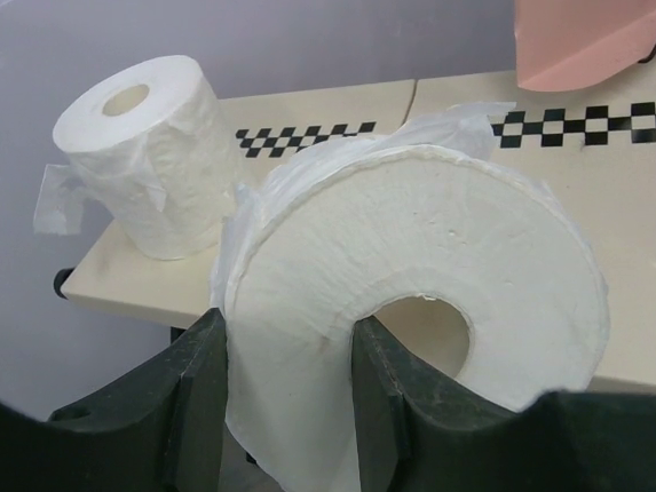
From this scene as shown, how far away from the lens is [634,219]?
0.881 feet

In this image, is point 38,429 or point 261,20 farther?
point 261,20

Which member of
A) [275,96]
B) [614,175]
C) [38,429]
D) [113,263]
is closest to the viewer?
[38,429]

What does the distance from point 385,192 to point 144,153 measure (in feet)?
0.678

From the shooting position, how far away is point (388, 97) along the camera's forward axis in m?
0.409

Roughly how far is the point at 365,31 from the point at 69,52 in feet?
1.080

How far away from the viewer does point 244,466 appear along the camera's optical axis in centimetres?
69.7

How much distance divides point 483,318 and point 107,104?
0.295m

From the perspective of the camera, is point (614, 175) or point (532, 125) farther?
point (532, 125)

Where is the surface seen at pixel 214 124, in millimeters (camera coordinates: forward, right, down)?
(326, -76, -81)

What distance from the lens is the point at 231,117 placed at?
0.473m

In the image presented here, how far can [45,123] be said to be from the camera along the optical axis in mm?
516

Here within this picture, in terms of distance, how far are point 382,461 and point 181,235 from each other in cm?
28.4

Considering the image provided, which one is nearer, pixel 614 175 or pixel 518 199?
pixel 518 199

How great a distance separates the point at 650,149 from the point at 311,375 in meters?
0.264

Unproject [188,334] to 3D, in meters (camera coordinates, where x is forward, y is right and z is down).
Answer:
(0.115, -0.033, 0.021)

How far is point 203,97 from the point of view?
314mm

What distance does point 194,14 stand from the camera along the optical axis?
51.4 centimetres

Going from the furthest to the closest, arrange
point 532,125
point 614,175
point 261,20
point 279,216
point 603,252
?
point 261,20 → point 532,125 → point 614,175 → point 603,252 → point 279,216

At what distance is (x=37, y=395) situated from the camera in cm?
72.9

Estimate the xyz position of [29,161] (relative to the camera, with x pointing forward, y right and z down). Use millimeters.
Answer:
(531, -334, -94)

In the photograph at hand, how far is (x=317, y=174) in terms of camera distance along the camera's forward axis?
0.134 metres

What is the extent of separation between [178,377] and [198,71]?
276 millimetres
